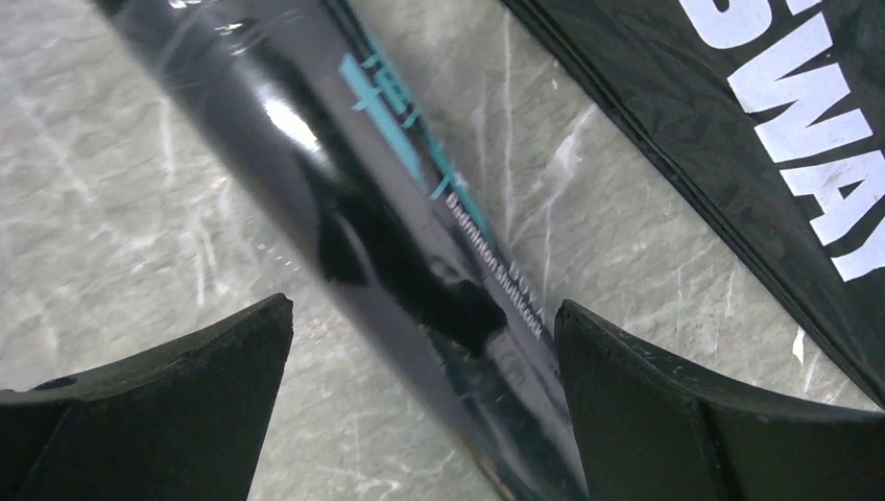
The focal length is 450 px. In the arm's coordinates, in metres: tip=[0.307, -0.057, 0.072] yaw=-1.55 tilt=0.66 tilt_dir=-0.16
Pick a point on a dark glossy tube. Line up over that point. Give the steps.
Dark glossy tube: pixel (271, 67)
Where the gripper would land: (422, 304)
Offset right in the image ≈ -0.042 m
Offset up in the image ≈ 0.073 m
Image right, in the arm's axes = (cos(yaw), sin(yaw)) = (cos(-1.55), sin(-1.55)) = (0.021, -1.000)
Image up, in the arm's axes = (-sin(yaw), cos(yaw)) = (1.000, 0.021)
Move = offset right × image right + offset up × image up = -0.042 × (0.021, -1.000) + 0.073 × (1.000, 0.021) = (0.072, 0.044) m
Target = tip + move = (0.307, -0.057) + (0.072, 0.044) = (0.379, -0.013) m
Length of the move = √(0.072² + 0.044²) = 0.084 m
Lined up before moving (within 0.02 m)? 0.084 ≥ 0.02, so no
